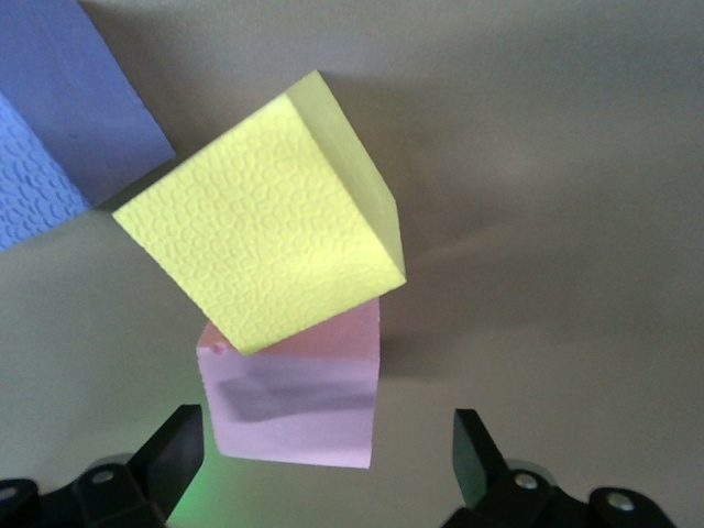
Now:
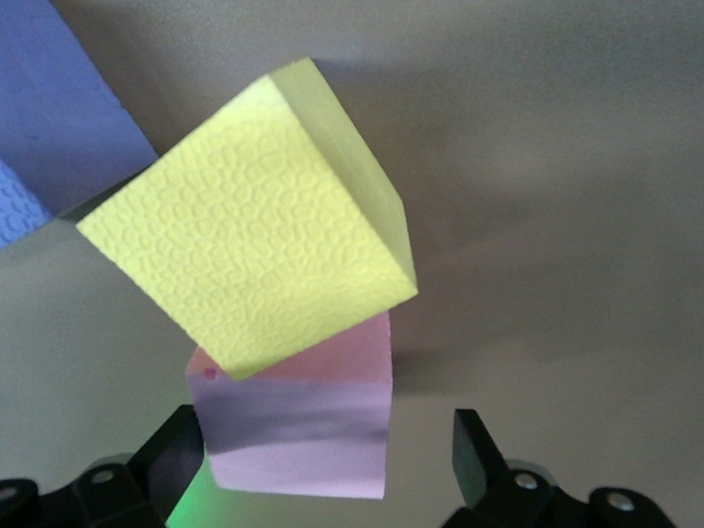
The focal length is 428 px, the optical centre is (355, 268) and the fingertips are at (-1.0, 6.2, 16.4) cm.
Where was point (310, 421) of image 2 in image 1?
[306, 395]
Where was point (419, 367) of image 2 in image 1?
[406, 351]
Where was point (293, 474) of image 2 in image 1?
[288, 443]
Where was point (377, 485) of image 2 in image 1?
[364, 455]
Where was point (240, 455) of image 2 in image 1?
[242, 425]
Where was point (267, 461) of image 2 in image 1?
[267, 431]
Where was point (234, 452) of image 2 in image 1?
[237, 422]
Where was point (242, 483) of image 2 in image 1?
[243, 451]
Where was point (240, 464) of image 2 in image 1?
[242, 433]
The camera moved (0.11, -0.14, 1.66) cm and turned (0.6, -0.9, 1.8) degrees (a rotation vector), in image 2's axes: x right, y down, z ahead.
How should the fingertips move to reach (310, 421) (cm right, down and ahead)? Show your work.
In image 1: (306, 395)
Lens distortion: small
Without the rotation = (306, 395) rotated by (-0.6, 0.9, -1.8) degrees = (317, 401)
Shift in y = 401 - 421 = -20 px
Pixels from centre = 401 - 268 = 133 px
Depth = (focal length * move down - pixels from centre * move ahead) / shift = (428 * (-0.14) - 133 * 1.66) / (-20) = (-59.92 - 220.78) / (-20) = -280.7 / (-20) = 14.0 cm
Right of the camera = (x - centre x) * depth / focal length = (310 - 355) * 14.0 / 428 = -1.5 cm
Down from the camera = (y - centre y) * depth / focal length = (421 - 268) * 14.0 / 428 = 5.0 cm
From the fingertips = (right, down, depth) - fingertips = (-1.5, 5.0, 14.0) - (-1.0, 6.2, 16.4) = (-0.5, -1.2, -2.4) cm
Between the fingers? maybe
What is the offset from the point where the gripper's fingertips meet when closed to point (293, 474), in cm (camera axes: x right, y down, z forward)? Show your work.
In image 1: (288, 443)
Lens distortion: small
Without the rotation = (288, 443) rotated by (-0.6, 0.9, -1.8) degrees = (300, 450)
Shift in y = 450 - 474 = -24 px
Pixels from centre = 450 - 268 = 182 px
Depth = (focal length * move down - pixels from centre * move ahead) / shift = (428 * (-0.14) - 182 * 1.66) / (-24) = (-59.92 - 302.12) / (-24) = -362.04 / (-24) = 15.1 cm
Right of the camera = (x - centre x) * depth / focal length = (293 - 355) * 15.1 / 428 = -2.2 cm
Down from the camera = (y - centre y) * depth / focal length = (474 - 268) * 15.1 / 428 = 7.3 cm
From the fingertips = (right, down, depth) - fingertips = (-2.2, 7.3, 15.1) - (-1.0, 6.2, 16.4) = (-1.2, 1.1, -1.3) cm
Between the fingers? yes
